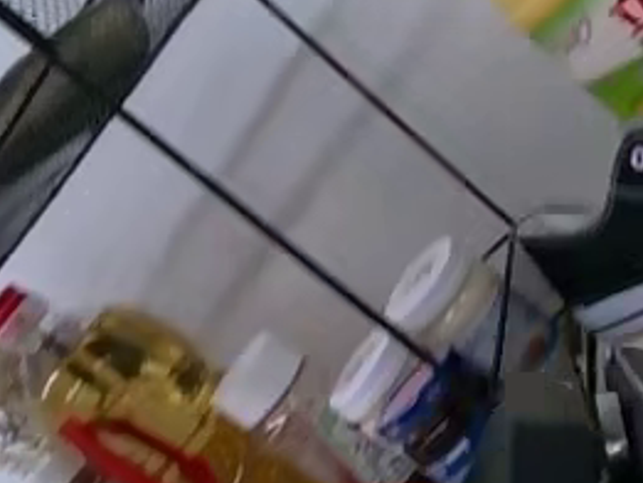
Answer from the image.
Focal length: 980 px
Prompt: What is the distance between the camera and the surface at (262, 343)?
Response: I'd say 22.1 inches.

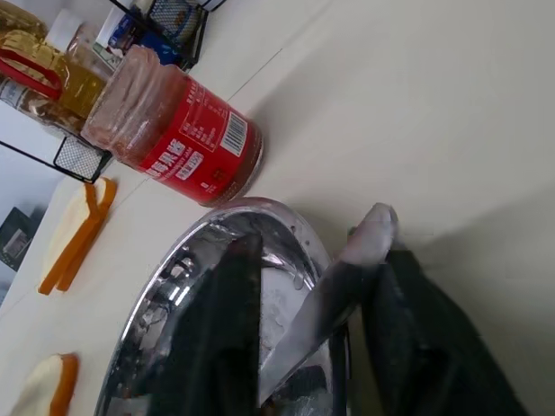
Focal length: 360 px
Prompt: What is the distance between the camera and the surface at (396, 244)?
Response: I'd say 4.3 inches.

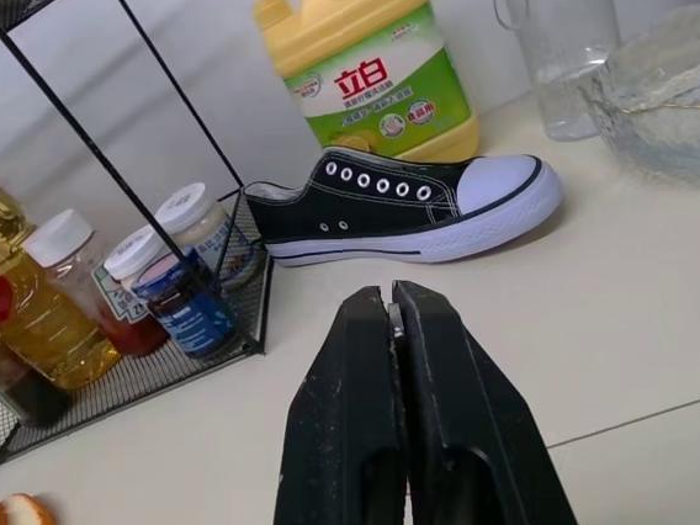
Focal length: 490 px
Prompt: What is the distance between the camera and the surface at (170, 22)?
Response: I'd say 18.7 inches.

